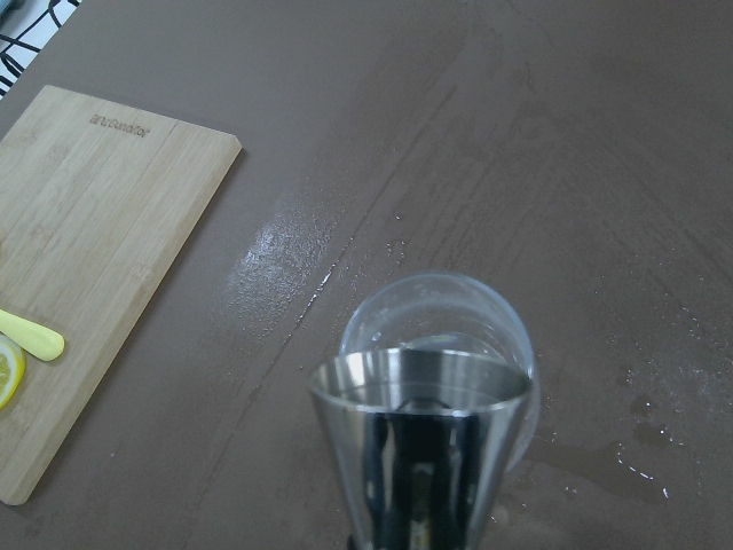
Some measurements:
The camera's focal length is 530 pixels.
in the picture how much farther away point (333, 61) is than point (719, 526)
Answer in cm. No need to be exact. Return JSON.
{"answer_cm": 20}
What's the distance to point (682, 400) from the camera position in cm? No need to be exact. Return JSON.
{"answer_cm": 33}
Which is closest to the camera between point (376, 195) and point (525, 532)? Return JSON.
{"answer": "point (525, 532)"}
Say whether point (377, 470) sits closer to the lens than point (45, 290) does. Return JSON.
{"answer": true}
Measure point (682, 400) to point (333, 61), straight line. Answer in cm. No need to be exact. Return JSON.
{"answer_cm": 40}
